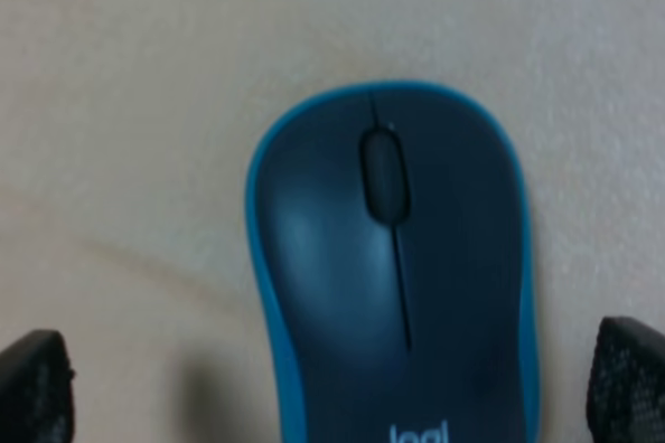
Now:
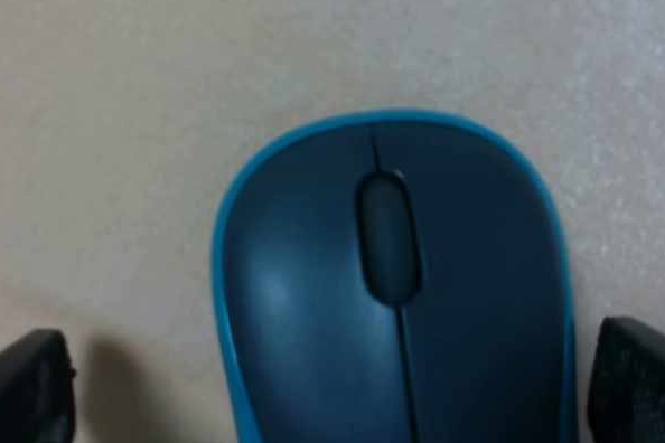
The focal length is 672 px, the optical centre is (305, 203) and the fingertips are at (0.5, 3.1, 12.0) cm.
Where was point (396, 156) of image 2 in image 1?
[391, 113]
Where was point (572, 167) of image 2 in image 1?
[532, 127]
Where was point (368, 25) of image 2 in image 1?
[367, 14]
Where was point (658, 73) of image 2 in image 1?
[600, 50]
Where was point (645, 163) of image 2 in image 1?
[591, 122]
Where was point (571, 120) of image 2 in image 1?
[530, 89]
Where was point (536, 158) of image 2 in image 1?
[503, 120]
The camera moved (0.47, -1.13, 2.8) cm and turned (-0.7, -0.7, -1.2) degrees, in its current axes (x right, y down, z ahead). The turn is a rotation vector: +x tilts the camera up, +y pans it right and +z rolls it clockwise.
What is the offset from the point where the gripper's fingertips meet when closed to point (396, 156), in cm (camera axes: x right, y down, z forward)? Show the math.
Match in image 1: (391, 113)
Lens distortion: small
Corrected for the turn = (391, 113) rotated by (0.7, 0.7, 1.2) degrees = (401, 106)
Disparity in y = 106 − 156 = -50 px
Pixels from centre = 106 − 203 = -97 px
Depth = (focal length × move down − pixels from centre × move ahead) / disparity = (672 × (-1.13) − (-97) × 2.8) / (-50) = (-759.36 − (-271.6)) / (-50) = -487.76 / (-50) = 9.8 cm
Right of the camera = (x − centre x) × depth / focal length = (396 − 305) × 9.8 / 672 = 1.3 cm
Down from the camera = (y − centre y) × depth / focal length = (156 − 203) × 9.8 / 672 = -0.7 cm
Offset = (right, down, depth) − fingertips = (1.3, -0.7, 9.8) − (0.5, 3.1, 12.0) = (0.8, -3.8, -2.2) cm
If I closed now, would that point be between the fingertips? no
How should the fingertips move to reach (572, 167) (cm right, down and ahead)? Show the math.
Match in image 1: (532, 127)
Lens distortion: small
Corrected for the turn = (532, 127) rotated by (0.7, 0.7, 1.2) degrees = (543, 123)
Disparity in y = 123 − 167 = -44 px
Pixels from centre = 123 − 203 = -80 px
Depth = (focal length × move down − pixels from centre × move ahead) / disparity = (672 × (-1.13) − (-80) × 2.8) / (-44) = (-759.36 − (-224)) / (-44) = -535.36 / (-44) = 12.2 cm
Right of the camera = (x − centre x) × depth / focal length = (572 − 305) × 12.2 / 672 = 4.8 cm
Down from the camera = (y − centre y) × depth / focal length = (167 − 203) × 12.2 / 672 = -0.7 cm
Offset = (right, down, depth) − fingertips = (4.8, -0.7, 12.2) − (0.5, 3.1, 12.0) = (4.3, -3.8, 0.2) cm
If I closed now, would that point be between the fingertips? no
